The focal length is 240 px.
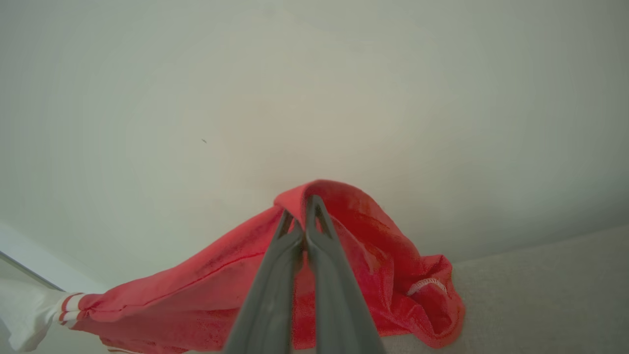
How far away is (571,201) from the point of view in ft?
0.815

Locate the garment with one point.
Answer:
(373, 235)

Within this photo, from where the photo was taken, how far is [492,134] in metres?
0.235

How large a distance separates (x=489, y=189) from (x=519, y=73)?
0.123 m

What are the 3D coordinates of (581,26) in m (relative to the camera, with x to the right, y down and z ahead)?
(0.209, -0.116, 0.176)

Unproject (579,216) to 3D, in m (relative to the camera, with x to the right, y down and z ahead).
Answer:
(0.291, 0.045, 0.254)

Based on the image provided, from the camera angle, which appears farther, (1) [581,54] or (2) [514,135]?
(2) [514,135]

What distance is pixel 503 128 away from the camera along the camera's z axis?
0.752ft

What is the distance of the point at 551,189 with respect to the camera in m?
0.247

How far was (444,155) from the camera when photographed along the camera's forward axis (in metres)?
0.260

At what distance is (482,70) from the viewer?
0.688 feet

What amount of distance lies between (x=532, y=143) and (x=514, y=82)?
0.067 meters

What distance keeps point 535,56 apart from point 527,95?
3.2 cm

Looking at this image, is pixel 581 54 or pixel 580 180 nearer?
pixel 581 54

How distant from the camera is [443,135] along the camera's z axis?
249 mm

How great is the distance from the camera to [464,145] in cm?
24.8

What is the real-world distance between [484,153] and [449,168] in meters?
0.036

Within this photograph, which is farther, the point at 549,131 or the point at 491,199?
the point at 491,199
